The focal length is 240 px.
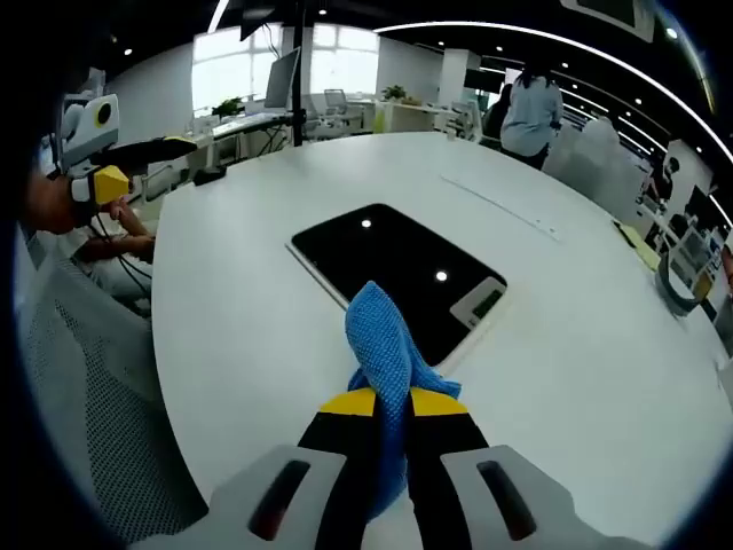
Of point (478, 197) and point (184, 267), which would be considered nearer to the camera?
point (184, 267)

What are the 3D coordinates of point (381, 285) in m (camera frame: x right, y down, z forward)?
(0.001, 0.006, 0.240)

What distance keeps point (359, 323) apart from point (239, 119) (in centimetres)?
109.2

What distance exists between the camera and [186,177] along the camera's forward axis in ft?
5.049

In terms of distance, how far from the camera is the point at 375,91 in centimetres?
412.4

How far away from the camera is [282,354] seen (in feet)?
0.602

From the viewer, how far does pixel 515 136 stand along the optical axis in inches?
55.31

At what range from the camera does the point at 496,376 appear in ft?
0.587

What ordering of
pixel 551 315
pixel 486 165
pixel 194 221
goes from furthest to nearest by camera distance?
1. pixel 486 165
2. pixel 194 221
3. pixel 551 315

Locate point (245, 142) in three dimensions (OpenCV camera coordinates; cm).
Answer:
(-193.2, -196.8, 265.5)

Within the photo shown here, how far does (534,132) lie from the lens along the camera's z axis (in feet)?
4.185

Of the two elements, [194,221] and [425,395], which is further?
[194,221]

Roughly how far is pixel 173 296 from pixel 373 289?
260 millimetres

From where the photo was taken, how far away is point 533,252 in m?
0.316

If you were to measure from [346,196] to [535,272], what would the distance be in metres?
0.319

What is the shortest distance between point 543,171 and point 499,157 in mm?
273

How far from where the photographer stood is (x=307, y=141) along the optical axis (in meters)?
2.606

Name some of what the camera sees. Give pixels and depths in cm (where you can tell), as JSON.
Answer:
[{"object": "blue cleaning cloth", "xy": [384, 351], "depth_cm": 10.6}, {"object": "white table", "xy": [596, 345]}, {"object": "mesh chair", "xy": [80, 378]}, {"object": "dark rectangular mirror", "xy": [396, 275]}]
